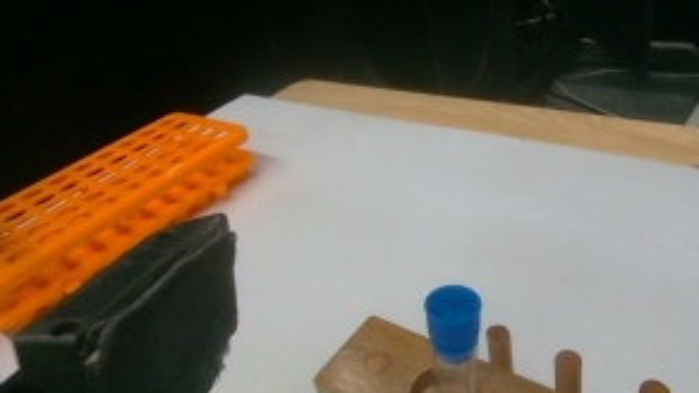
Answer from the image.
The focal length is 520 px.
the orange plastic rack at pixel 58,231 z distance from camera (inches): 15.0
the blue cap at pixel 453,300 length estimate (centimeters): 2.1
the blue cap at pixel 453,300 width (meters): 0.013
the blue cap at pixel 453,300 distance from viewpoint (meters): 0.150
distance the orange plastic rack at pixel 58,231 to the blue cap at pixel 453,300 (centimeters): 36.2
